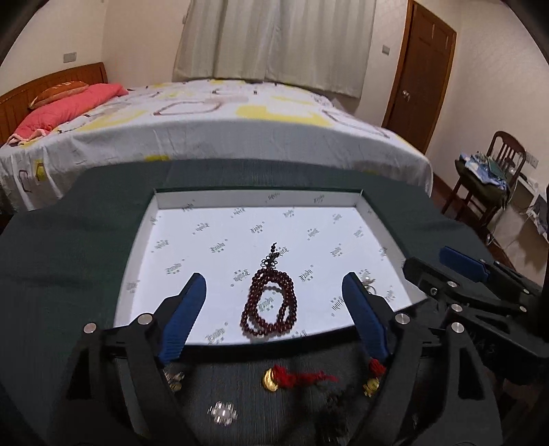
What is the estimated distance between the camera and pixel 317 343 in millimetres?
173

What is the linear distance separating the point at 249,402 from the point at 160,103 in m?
0.919

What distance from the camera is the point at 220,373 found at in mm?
142

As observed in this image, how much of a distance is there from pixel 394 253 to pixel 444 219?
0.267 metres

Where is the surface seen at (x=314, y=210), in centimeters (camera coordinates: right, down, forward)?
(6.2, -1.8, 32.7)

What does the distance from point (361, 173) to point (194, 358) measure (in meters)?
0.528

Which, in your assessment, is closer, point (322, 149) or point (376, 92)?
point (322, 149)

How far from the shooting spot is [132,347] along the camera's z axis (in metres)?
0.052

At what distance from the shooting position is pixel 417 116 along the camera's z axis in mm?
1749

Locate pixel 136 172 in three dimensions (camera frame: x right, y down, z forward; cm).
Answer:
(-30.7, -10.8, 38.6)

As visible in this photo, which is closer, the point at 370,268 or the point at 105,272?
the point at 105,272

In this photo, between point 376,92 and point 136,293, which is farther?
point 376,92

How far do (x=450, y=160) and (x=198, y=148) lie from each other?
2674mm

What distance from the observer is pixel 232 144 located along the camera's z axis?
1.546ft

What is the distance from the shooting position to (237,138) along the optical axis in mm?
467

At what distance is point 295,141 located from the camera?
0.485m

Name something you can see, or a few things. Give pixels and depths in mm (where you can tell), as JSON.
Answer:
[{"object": "red-corded gold charm", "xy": [292, 377], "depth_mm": 140}, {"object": "dark green cloth", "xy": [69, 257]}, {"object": "dark red bead necklace", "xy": [269, 304]}, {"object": "shallow white printed tray", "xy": [261, 206], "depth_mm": 315}, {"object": "wooden door", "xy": [425, 69]}, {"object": "bed", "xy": [206, 117], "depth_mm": 464}]

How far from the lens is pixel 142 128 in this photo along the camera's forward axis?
1.395 feet
